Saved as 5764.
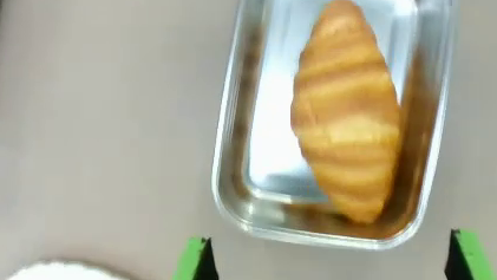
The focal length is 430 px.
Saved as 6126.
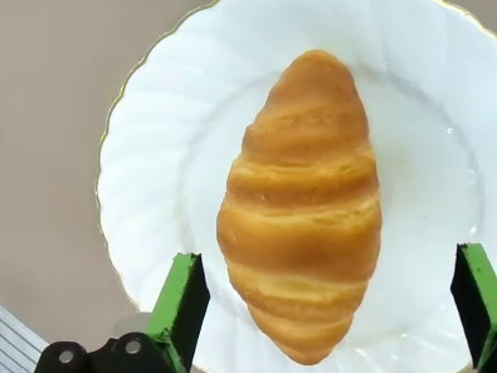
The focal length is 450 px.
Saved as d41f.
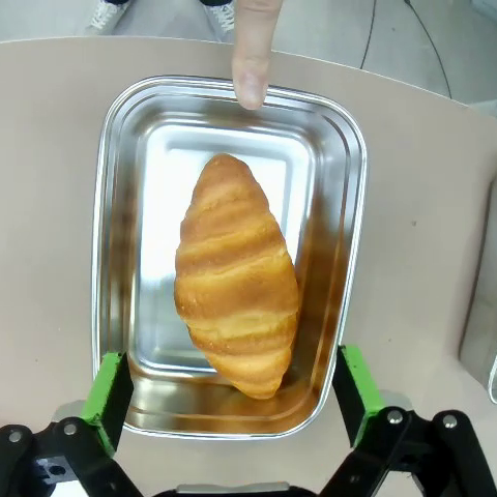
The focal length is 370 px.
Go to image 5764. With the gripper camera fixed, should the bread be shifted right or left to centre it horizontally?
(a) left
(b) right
a
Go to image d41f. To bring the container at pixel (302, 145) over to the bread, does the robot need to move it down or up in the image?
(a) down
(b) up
a
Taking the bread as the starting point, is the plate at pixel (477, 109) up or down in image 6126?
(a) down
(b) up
b
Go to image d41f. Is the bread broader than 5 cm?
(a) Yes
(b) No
a
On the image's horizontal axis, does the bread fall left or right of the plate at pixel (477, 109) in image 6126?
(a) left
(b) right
a
